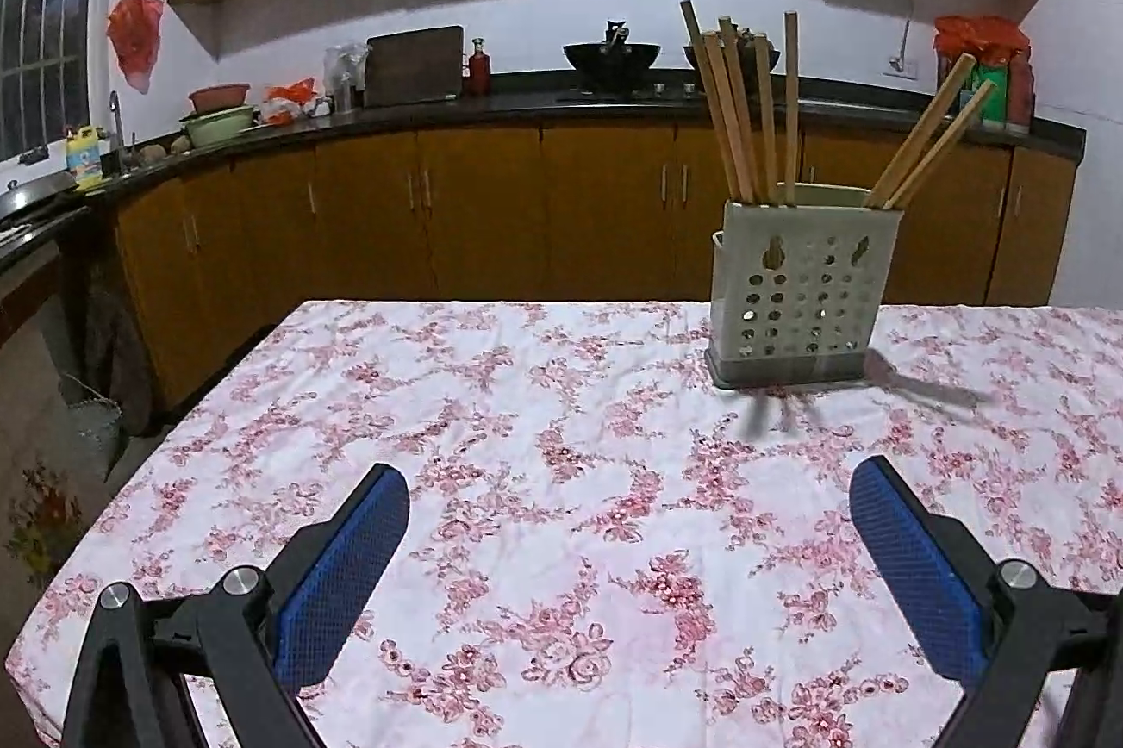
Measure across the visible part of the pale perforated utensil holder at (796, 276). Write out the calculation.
Real span: about 15.5 cm
Edges: (799, 383), (810, 184)
Apparent span = sqrt((810 - 799)^2 + (383 - 184)^2) = 199 px
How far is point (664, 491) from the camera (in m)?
0.299
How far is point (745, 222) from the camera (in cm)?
33.7
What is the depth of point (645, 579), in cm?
24.1
